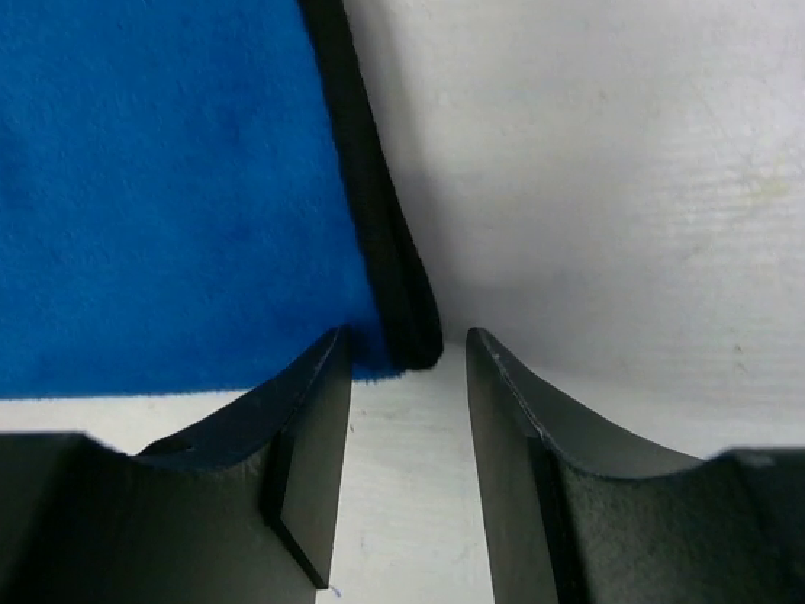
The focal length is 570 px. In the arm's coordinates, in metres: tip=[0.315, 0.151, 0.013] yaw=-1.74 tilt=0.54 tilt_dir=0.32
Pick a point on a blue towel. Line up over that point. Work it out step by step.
Blue towel: pixel (167, 205)
Spot straight below the gripper: (410, 338)
Error right in the image ≈ -0.067 m
Error up in the image ≈ 0.031 m
Image right, in the arm's axes = (cos(yaw), sin(yaw)) = (cos(-1.74), sin(-1.74)) = (-0.168, -0.986)
Image up, in the arm's axes = (-sin(yaw), cos(yaw)) = (0.986, -0.168)
Move = error right · image right + error up · image up = -0.067 · (-0.168, -0.986) + 0.031 · (0.986, -0.168) = (0.042, 0.061) m
Target = tip + move = (0.315, 0.151) + (0.042, 0.061) = (0.357, 0.212) m
Length of the move = √(0.042² + 0.061²) = 0.074 m
Lined up already (within 0.02 m)? 0.074 ≥ 0.02, so no
